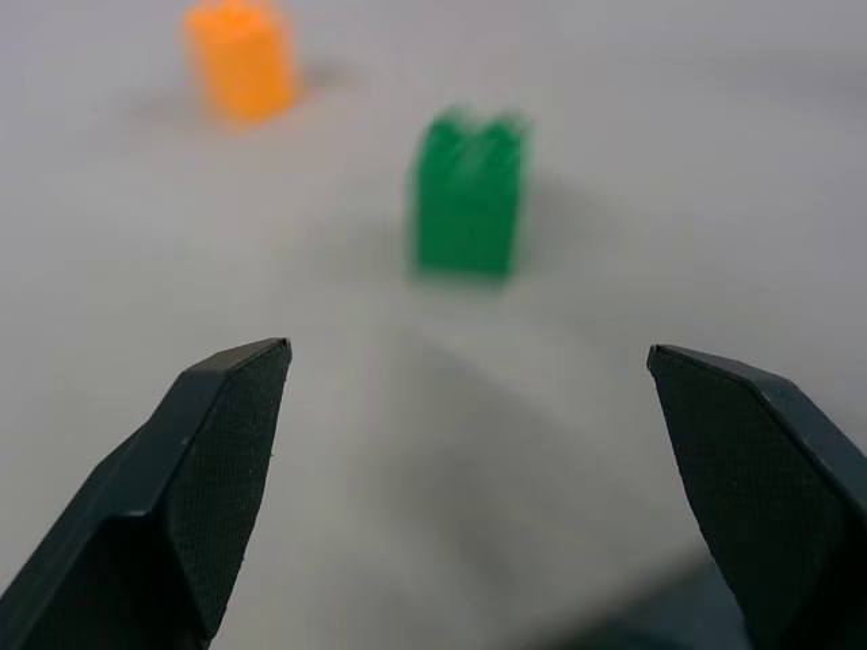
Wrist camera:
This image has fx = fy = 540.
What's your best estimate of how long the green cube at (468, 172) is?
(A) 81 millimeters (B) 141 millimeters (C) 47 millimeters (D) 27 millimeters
C
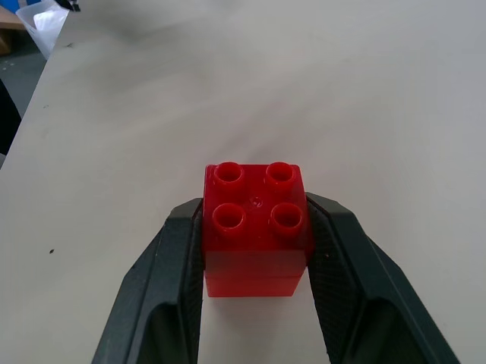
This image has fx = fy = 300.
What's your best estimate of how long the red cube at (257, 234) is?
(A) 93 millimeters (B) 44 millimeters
B
